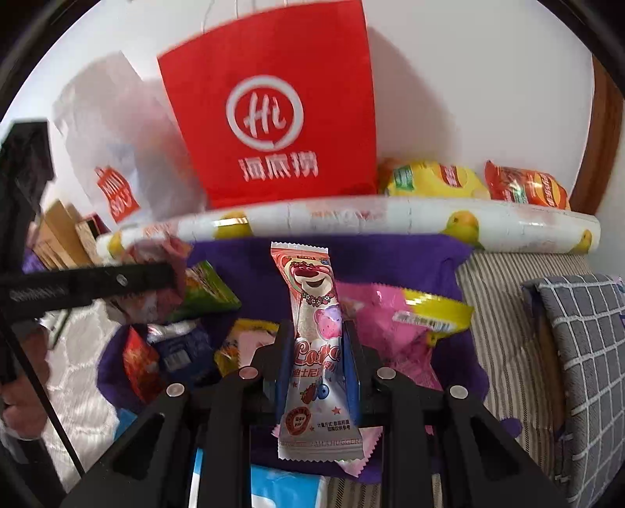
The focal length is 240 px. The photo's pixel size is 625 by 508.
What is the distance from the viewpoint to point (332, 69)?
164mm

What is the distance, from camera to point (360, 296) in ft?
0.511

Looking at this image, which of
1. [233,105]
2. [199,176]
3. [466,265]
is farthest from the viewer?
[199,176]

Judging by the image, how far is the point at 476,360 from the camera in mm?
134

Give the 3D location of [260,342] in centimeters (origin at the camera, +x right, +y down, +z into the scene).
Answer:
(-3.7, 4.9, 14.6)

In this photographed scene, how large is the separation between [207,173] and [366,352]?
0.284 metres

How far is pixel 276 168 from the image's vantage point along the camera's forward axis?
0.254 metres

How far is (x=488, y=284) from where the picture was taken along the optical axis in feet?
0.706

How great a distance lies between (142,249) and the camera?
0.127 metres

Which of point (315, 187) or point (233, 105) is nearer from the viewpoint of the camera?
point (233, 105)

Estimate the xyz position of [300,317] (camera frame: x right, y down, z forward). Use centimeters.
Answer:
(-0.8, 2.4, 11.0)

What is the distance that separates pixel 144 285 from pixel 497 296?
1.013 ft

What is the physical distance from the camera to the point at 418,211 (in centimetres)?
22.0

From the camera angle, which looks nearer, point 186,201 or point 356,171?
point 356,171

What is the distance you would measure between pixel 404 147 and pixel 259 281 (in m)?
0.282

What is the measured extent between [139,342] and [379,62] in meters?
0.416

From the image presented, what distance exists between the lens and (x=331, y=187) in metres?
0.263
